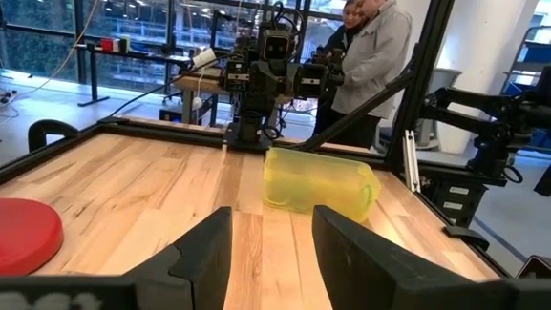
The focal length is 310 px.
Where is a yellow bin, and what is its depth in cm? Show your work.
Pixel: (309, 178)
Edges: (263, 175), (378, 195)
Size in pixels = √((378 - 263)² + (195 - 175)²) = 117 px
Physical size ≈ 18.4 cm
Depth = focal length · physical size / size in pixels = 310 · 18.4 / 117 = 48.8 cm
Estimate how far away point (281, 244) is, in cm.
41.8
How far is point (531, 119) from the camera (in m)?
0.70
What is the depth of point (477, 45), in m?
3.12
